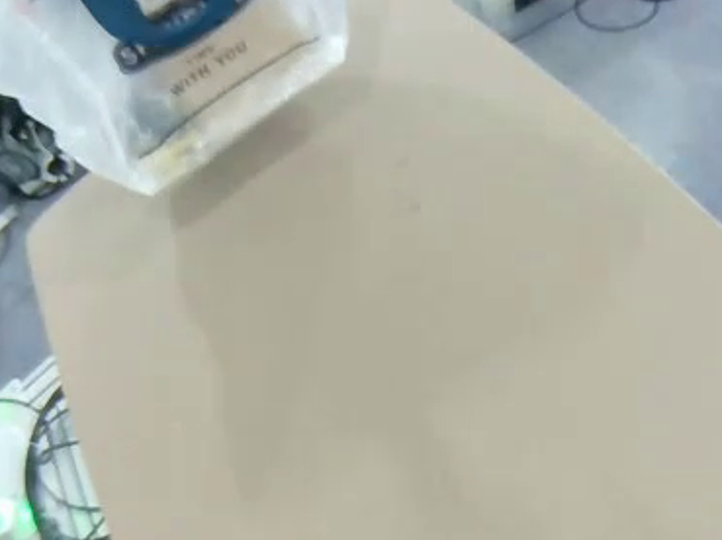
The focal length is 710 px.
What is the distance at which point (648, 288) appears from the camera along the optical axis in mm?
560

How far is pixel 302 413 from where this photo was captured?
628 mm

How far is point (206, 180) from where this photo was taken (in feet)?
2.867

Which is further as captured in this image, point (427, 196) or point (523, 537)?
point (427, 196)

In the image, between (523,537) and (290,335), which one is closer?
(523,537)

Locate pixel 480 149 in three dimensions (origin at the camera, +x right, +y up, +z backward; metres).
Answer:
(0.120, 0.125, -0.721)

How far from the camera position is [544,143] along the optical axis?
69.4 centimetres

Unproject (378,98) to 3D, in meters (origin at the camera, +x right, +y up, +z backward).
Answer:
(0.018, 0.203, -0.830)

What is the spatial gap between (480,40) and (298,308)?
1.289 ft

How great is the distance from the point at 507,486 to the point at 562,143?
0.348 meters

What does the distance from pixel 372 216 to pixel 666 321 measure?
0.315 meters

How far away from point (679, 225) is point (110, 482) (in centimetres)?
59.7

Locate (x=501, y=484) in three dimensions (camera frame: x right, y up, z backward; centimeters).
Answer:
(10.6, -16.2, -51.9)

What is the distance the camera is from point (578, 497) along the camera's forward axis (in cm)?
48.8

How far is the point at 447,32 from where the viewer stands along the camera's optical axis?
85.6 centimetres

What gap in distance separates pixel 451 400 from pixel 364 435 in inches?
3.12

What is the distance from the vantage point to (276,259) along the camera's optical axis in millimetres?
747

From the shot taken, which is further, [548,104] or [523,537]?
[548,104]

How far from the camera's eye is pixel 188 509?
0.620 m

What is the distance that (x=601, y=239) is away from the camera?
0.606m

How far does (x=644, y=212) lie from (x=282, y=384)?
0.366m
